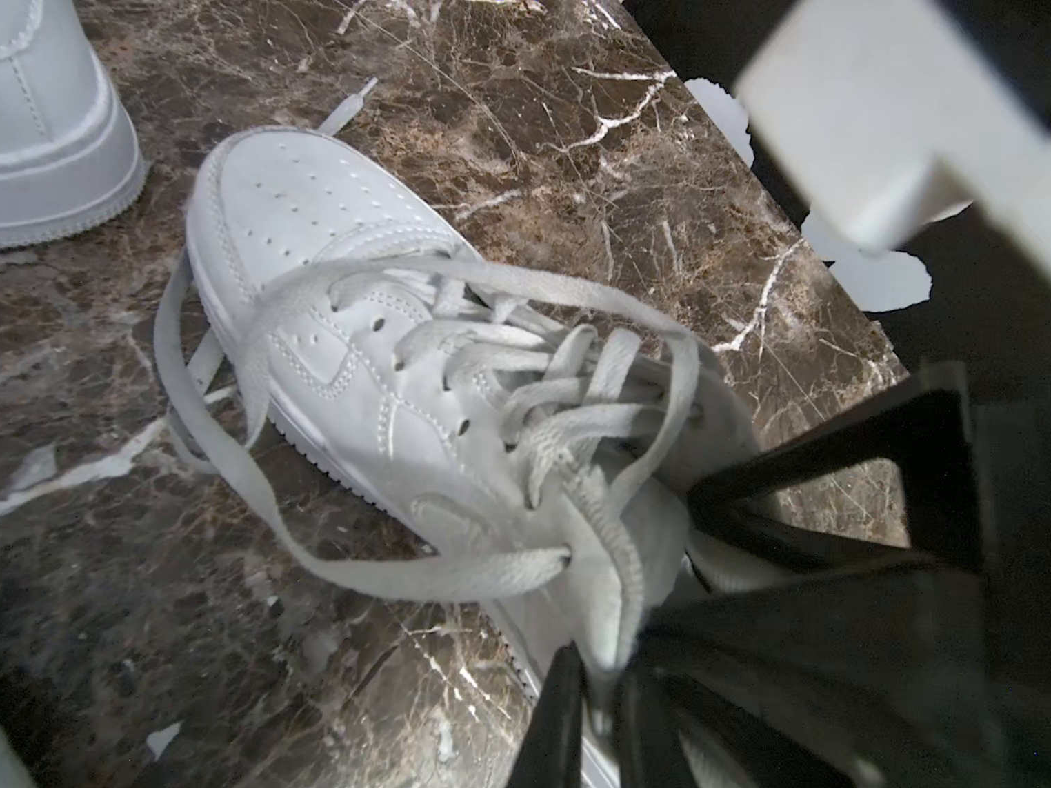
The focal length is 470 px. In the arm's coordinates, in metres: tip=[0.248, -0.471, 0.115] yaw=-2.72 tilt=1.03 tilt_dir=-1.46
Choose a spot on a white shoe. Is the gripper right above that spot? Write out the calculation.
White shoe: pixel (40, 147)
Going straight down, the gripper lands at: (592, 663)
Gap right in the image ~ -0.151 m
Gap up in the image ~ 0.121 m
Image right, in the arm's axes = (cos(yaw), sin(yaw)) = (cos(-2.72), sin(-2.72)) = (-0.912, -0.409)
Image up, in the arm's axes = (-sin(yaw), cos(yaw)) = (0.409, -0.912)
Move = gap right * image right + gap up * image up = -0.151 * (-0.912, -0.409) + 0.121 * (0.409, -0.912) = (0.187, -0.049) m
New position = tip + move = (0.248, -0.471) + (0.187, -0.049) = (0.435, -0.520) m
Length of the move = sqrt(0.187**2 + (-0.049)**2) = 0.193 m
Lined up (within 0.02 m)? 0.193 >= 0.02, so no
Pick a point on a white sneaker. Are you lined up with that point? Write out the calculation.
White sneaker: pixel (366, 386)
Going straight down, the gripper lands at: (592, 663)
Gap right in the image ~ -0.054 m
Gap up in the image ~ 0.066 m
Image right, in the arm's axes = (cos(yaw), sin(yaw)) = (cos(-2.72), sin(-2.72)) = (-0.912, -0.409)
Image up, in the arm's axes = (-sin(yaw), cos(yaw)) = (0.409, -0.912)
Move = gap right * image right + gap up * image up = -0.054 * (-0.912, -0.409) + 0.066 * (0.409, -0.912) = (0.076, -0.038) m
New position = tip + move = (0.248, -0.471) + (0.076, -0.038) = (0.324, -0.509) m
Length of the move = sqrt(0.076**2 + (-0.038)**2) = 0.085 m
Lined up (within 0.02 m)? 0.085 >= 0.02, so no
